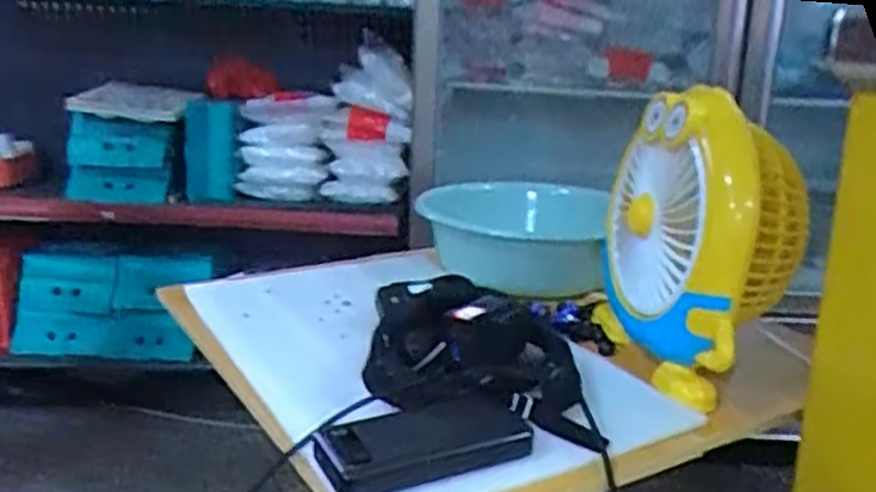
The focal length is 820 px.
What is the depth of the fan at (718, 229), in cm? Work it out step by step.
Opposite edges: (704, 84), (704, 413)
Real span ~ 30.8 cm
Apparent span = 413 - 84 = 329 px
Distance = focal length * real span / apparent span = 820 * 30.8 / 329 = 76.8 cm
